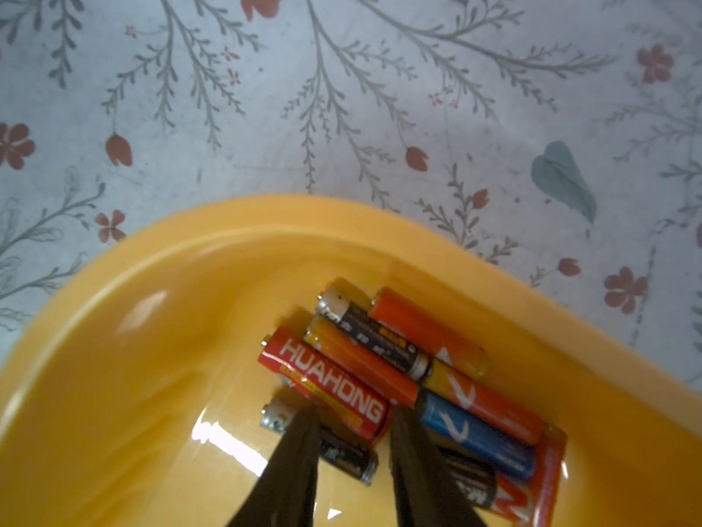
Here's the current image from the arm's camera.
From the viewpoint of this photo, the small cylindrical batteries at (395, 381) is 10 centimetres away.
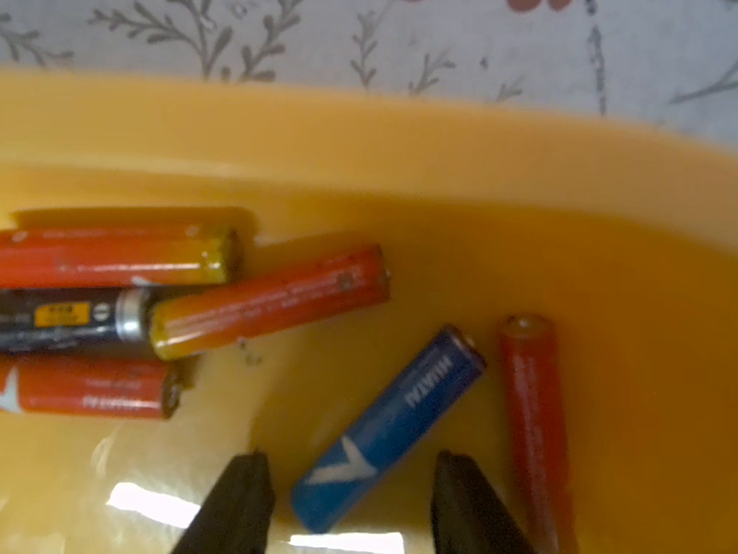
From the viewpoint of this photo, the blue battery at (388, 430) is 10 centimetres away.
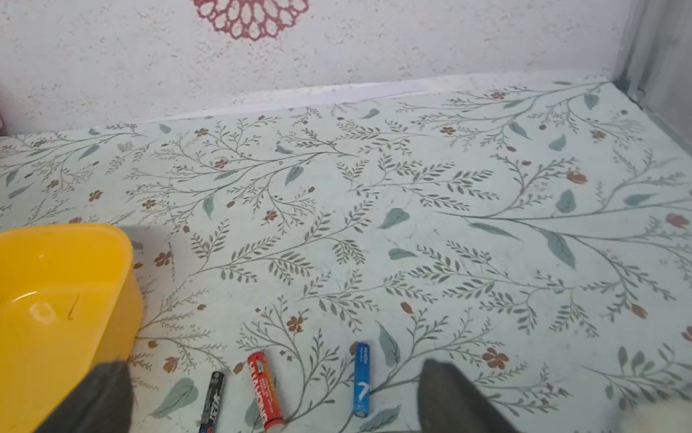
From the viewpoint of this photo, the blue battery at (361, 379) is 31 centimetres away.
